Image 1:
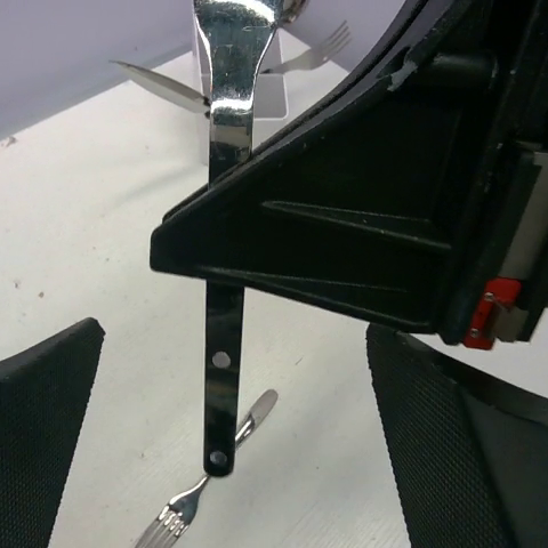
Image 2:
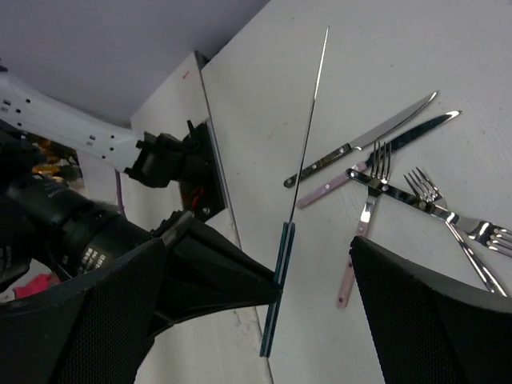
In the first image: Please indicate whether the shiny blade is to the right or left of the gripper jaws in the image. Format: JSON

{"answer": "left"}

